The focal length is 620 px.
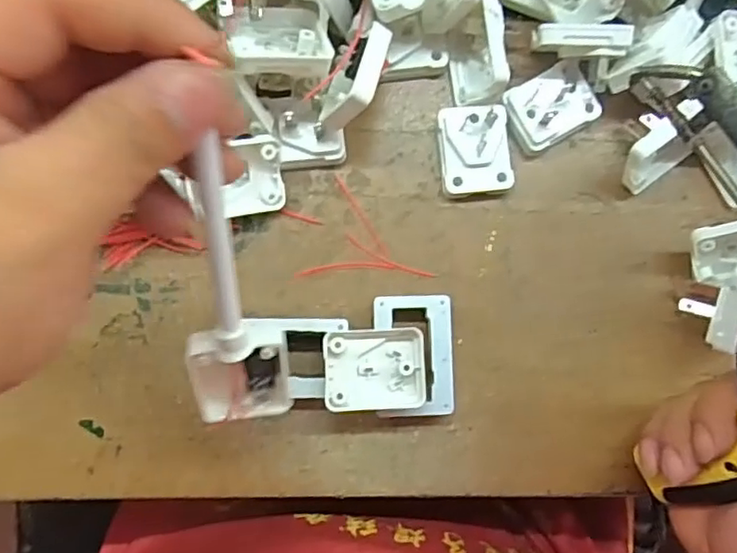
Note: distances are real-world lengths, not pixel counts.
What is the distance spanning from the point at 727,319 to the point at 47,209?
0.298 metres

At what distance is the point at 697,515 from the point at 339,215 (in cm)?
23.7

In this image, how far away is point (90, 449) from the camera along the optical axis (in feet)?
1.053

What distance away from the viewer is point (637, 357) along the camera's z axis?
331 millimetres

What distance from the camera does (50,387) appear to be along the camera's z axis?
31.9cm

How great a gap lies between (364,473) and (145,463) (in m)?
0.111

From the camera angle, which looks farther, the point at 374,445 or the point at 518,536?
the point at 518,536

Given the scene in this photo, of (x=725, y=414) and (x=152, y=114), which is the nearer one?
(x=152, y=114)

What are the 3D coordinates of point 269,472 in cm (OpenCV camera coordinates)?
(-5.0, 10.1, 32.3)

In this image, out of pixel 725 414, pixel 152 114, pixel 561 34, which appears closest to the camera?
pixel 152 114

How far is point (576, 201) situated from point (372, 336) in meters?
0.137

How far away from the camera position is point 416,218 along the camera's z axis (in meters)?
0.337

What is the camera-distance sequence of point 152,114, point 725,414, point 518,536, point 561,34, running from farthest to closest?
point 518,536
point 561,34
point 725,414
point 152,114

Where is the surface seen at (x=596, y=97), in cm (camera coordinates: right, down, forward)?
(12.6, -9.9, 33.5)

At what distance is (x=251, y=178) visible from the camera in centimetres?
32.5

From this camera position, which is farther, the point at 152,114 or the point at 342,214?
the point at 342,214

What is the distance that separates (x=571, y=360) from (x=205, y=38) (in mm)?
253

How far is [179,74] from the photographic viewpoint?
0.515 feet

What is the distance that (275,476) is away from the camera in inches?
12.71

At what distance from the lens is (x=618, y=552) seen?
0.431 metres

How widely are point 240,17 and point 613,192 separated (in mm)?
215

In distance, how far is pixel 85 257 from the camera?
149 millimetres

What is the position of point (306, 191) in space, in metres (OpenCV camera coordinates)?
(-0.033, -0.046, 0.337)
